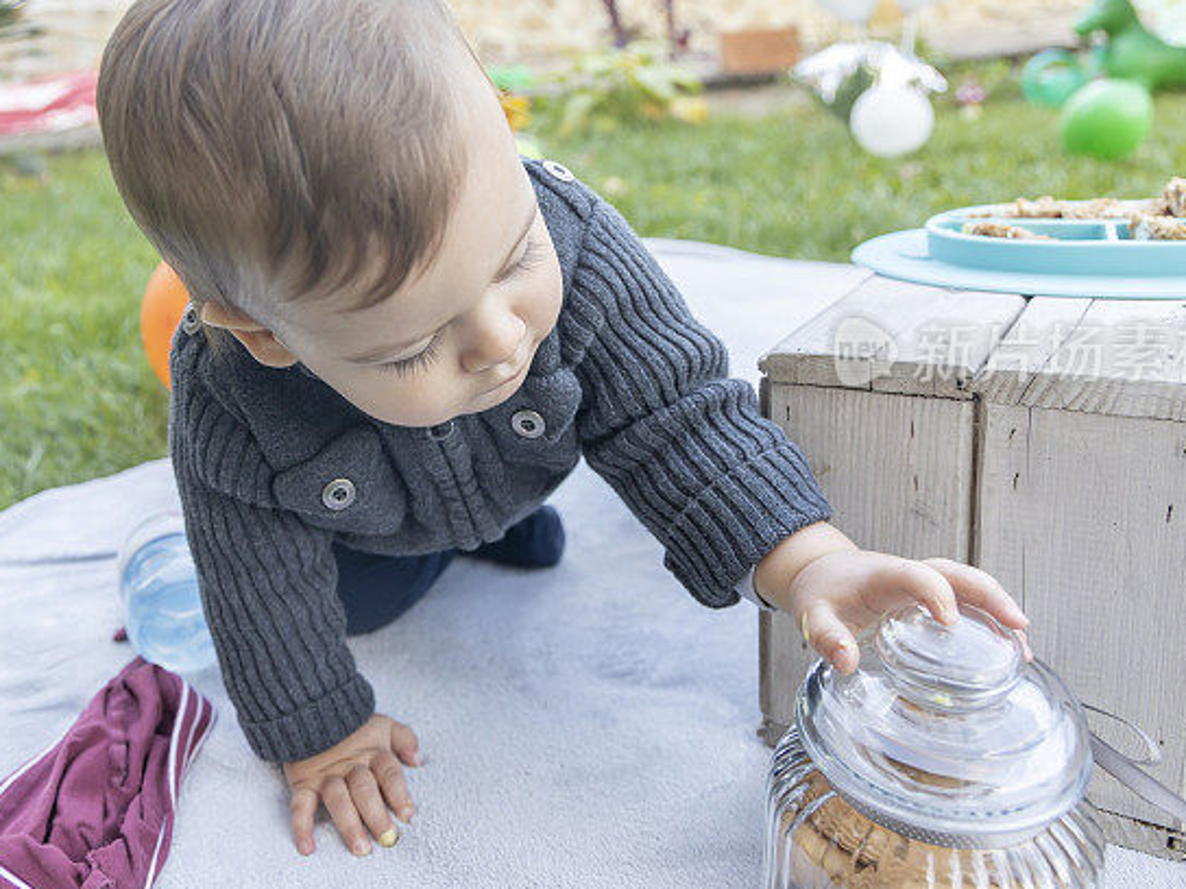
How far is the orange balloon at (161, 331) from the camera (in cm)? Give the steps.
Edges: (161, 262), (168, 389)
True size ~ 21.1 cm
Size in pixels = sqrt((168 - 161)**2 + (389 - 262)**2) = 127 px
Focal length ~ 1170 px
Depth = focal length * true size / size in pixels = 1170 * 21.1 / 127 = 194.4 cm
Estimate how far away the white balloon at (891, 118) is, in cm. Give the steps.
Edges: (848, 122), (935, 122)
True size ~ 26.7 cm
Size in pixels = 935 - 848 = 87 px
Depth = focal length * true size / size in pixels = 1170 * 26.7 / 87 = 359.1 cm
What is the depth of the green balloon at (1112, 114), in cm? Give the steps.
Edges: (1059, 119), (1153, 119)
True size ~ 26.1 cm
Size in pixels = 1153 - 1059 = 94 px
Depth = focal length * true size / size in pixels = 1170 * 26.1 / 94 = 324.9 cm
